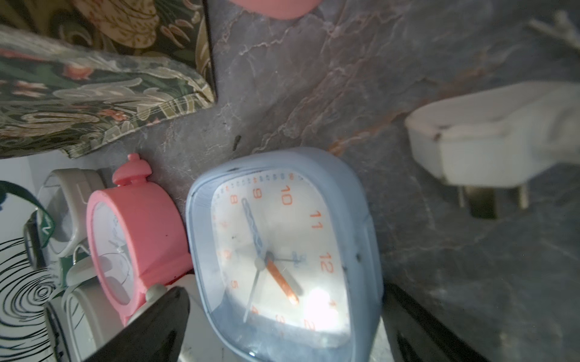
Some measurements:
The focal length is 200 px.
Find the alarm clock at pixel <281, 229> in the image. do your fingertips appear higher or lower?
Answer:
Lower.
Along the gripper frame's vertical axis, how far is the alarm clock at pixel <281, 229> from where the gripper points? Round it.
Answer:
3 cm up.
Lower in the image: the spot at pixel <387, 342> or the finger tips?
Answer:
The spot at pixel <387, 342>.
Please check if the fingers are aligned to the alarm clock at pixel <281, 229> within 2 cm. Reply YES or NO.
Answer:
NO.
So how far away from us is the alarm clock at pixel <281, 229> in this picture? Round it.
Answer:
About 9 cm.
